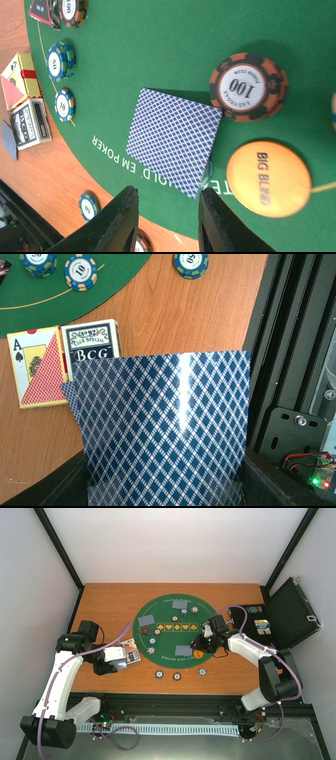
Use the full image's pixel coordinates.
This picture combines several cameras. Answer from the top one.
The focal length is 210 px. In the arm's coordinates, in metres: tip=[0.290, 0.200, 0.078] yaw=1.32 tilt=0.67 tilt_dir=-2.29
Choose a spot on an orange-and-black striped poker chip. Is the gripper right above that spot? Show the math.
Orange-and-black striped poker chip: pixel (248, 86)
Spot straight below the gripper: (223, 161)
Error right in the picture ≈ 0.017 m
Error up in the picture ≈ 0.052 m
Picture right, in the arm's axes = (cos(yaw), sin(yaw)) = (cos(1.32), sin(1.32)) = (0.248, 0.969)
Picture up, in the arm's axes = (-sin(yaw), cos(yaw)) = (-0.969, 0.248)
Move = error right × picture right + error up × picture up = 0.017 × (0.248, 0.969) + 0.052 × (-0.969, 0.248) = (-0.046, 0.029) m
Goal = tip + move = (0.290, 0.200) + (-0.046, 0.029) = (0.244, 0.229) m
Length of the move = √((-0.046)² + 0.029²) = 0.054 m
Lined up (within 0.02 m)? 0.054 ≥ 0.02, so no
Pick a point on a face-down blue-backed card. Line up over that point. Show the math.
Face-down blue-backed card: pixel (173, 140)
Spot straight below the gripper: (223, 161)
Error right in the picture ≈ -0.033 m
Error up in the picture ≈ 0.014 m
Picture right, in the arm's axes = (cos(yaw), sin(yaw)) = (cos(1.32), sin(1.32)) = (0.248, 0.969)
Picture up, in the arm's axes = (-sin(yaw), cos(yaw)) = (-0.969, 0.248)
Move = error right × picture right + error up × picture up = -0.033 × (0.248, 0.969) + 0.014 × (-0.969, 0.248) = (-0.022, -0.029) m
Goal = tip + move = (0.290, 0.200) + (-0.022, -0.029) = (0.268, 0.171) m
Length of the move = √((-0.022)² + (-0.029)²) = 0.036 m
Lined up before moving (within 0.02 m)? 0.036 ≥ 0.02, so no
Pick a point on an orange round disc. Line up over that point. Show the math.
Orange round disc: pixel (268, 178)
Spot straight below the gripper: (223, 161)
Error right in the picture ≈ 0.031 m
Error up in the picture ≈ -0.003 m
Picture right, in the arm's axes = (cos(yaw), sin(yaw)) = (cos(1.32), sin(1.32)) = (0.248, 0.969)
Picture up, in the arm's axes = (-sin(yaw), cos(yaw)) = (-0.969, 0.248)
Move = error right × picture right + error up × picture up = 0.031 × (0.248, 0.969) + (-0.003) × (-0.969, 0.248) = (0.011, 0.029) m
Goal = tip + move = (0.290, 0.200) + (0.011, 0.029) = (0.301, 0.229) m
Length of the move = √(0.011² + 0.029²) = 0.031 m
Lined up before moving (within 0.02 m)? 0.031 ≥ 0.02, so no
